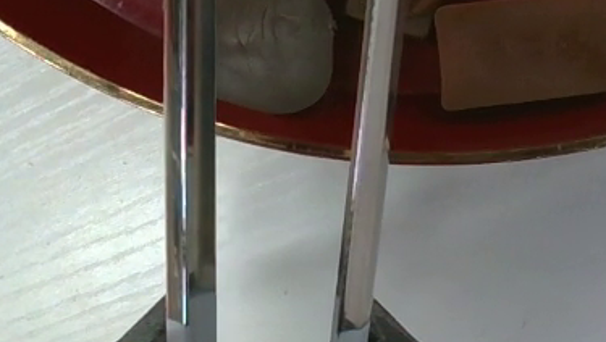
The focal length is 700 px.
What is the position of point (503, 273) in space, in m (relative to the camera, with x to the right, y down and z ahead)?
(0.050, 0.026, 0.176)

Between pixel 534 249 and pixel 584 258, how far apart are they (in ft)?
0.041

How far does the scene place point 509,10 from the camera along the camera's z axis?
14.1cm

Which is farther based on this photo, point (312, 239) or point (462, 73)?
point (312, 239)

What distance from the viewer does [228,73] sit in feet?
0.479

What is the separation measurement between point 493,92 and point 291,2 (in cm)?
4.5

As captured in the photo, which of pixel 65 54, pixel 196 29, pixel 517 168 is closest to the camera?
pixel 196 29

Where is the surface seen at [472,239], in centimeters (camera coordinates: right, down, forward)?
(4.2, 1.7, 17.4)

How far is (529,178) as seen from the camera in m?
0.169

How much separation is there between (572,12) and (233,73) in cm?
6.8

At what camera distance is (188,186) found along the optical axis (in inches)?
3.84

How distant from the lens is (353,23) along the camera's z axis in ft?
0.493

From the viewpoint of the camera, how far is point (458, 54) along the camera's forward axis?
144mm

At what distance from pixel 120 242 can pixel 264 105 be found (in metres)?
0.061

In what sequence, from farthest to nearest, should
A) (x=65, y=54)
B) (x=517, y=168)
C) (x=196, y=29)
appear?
(x=517, y=168)
(x=65, y=54)
(x=196, y=29)

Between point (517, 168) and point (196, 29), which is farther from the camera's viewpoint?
point (517, 168)

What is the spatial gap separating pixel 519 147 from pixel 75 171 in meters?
0.107

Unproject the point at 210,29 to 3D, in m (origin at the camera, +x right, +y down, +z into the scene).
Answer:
(-0.013, -0.019, 0.097)

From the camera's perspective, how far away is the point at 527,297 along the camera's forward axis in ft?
0.581

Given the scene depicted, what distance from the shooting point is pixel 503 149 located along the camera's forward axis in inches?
5.59

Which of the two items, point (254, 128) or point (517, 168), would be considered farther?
point (517, 168)

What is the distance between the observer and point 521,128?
0.145 metres
